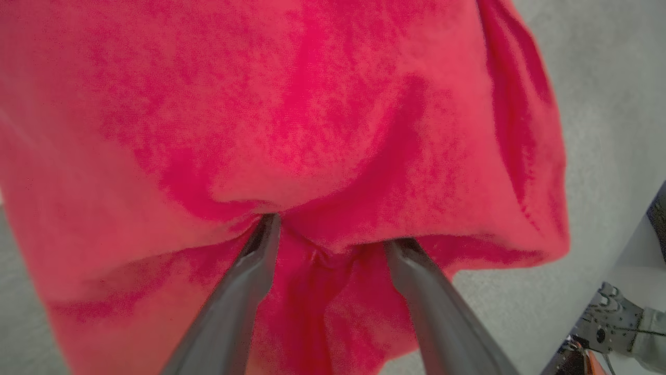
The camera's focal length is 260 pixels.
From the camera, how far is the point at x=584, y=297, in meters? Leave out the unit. 0.177
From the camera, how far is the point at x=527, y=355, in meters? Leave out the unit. 0.158
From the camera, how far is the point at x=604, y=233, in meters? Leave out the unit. 0.186
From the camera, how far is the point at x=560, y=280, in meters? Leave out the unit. 0.168
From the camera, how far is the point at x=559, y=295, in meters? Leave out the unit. 0.168
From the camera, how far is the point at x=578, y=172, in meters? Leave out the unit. 0.176
